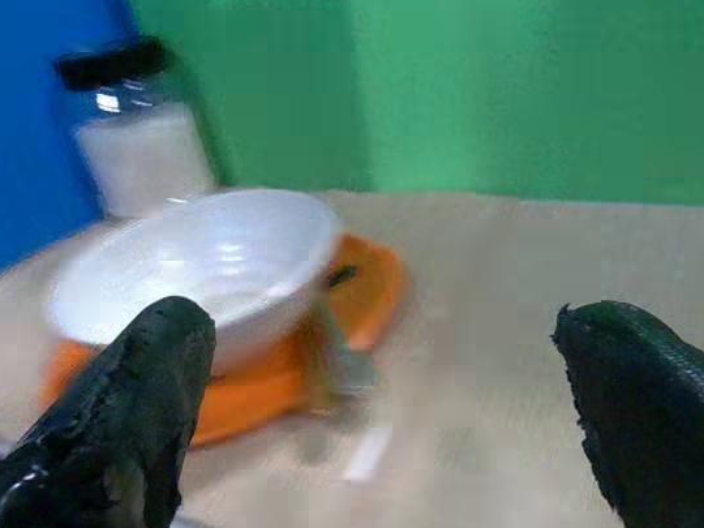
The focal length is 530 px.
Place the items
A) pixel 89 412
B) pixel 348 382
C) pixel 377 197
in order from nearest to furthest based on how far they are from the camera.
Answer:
pixel 89 412 < pixel 348 382 < pixel 377 197

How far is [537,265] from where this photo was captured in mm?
353

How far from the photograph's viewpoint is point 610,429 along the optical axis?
8.1 centimetres

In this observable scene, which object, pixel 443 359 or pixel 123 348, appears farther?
pixel 443 359

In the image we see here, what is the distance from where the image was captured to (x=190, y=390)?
0.278ft

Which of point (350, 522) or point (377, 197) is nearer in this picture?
point (350, 522)

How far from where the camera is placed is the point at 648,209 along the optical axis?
39.3 cm

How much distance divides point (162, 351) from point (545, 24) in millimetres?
376

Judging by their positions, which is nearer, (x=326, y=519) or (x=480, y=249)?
(x=326, y=519)

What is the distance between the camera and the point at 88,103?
46.9 cm

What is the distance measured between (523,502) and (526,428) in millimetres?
38

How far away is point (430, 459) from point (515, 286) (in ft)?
0.464

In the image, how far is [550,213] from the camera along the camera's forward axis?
412mm

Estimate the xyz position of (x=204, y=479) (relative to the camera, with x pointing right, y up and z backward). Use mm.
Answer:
(-71, -103, -249)

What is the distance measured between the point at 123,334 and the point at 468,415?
0.207m

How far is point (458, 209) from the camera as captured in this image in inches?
17.47

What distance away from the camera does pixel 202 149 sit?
0.527 m

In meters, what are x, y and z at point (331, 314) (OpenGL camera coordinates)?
(-0.012, -0.031, -0.316)

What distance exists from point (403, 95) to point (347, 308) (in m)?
0.209

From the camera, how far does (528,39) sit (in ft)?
1.231

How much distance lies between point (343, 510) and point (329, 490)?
0.012 meters

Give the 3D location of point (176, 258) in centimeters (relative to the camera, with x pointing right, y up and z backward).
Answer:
(-11.5, 0.3, -34.6)

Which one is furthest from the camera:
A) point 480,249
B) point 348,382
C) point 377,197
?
point 377,197
